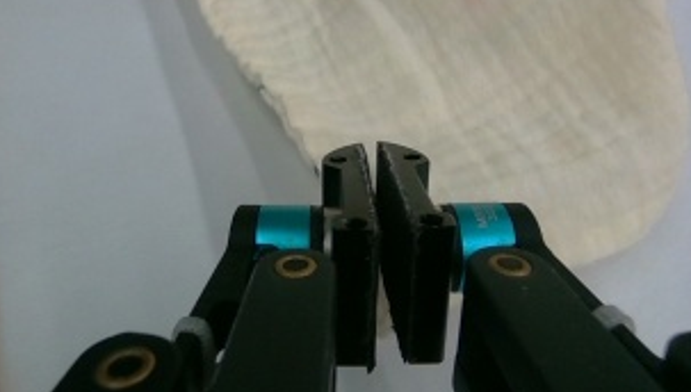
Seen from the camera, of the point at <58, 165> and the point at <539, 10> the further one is the point at <539, 10>.
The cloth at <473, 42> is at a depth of 18.3 cm.
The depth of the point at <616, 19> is 19.2 cm.
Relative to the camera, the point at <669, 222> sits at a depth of 15.1 cm.
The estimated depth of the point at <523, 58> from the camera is 18.1 cm.
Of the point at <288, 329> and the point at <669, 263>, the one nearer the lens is the point at <288, 329>.
